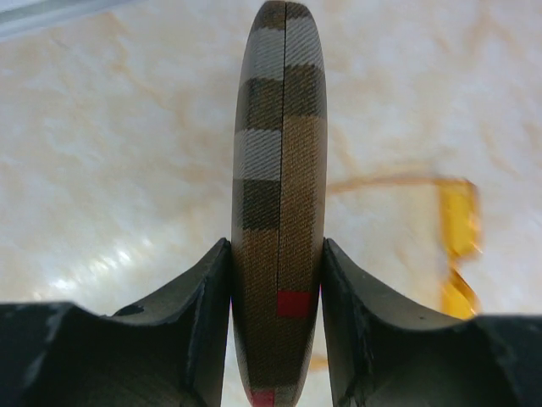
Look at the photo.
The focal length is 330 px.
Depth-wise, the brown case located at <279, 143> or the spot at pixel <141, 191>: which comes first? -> The brown case located at <279, 143>, by the look of it.
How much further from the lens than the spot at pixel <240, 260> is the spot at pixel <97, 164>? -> Roughly 0.09 metres farther from the camera.
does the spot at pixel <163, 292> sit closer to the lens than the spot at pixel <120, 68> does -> yes
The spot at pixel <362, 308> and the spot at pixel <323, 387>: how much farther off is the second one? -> 0.19 metres, approximately.
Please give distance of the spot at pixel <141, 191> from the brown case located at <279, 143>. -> roughly 0.14 metres
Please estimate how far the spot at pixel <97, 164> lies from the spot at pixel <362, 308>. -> My estimate is 0.19 metres.
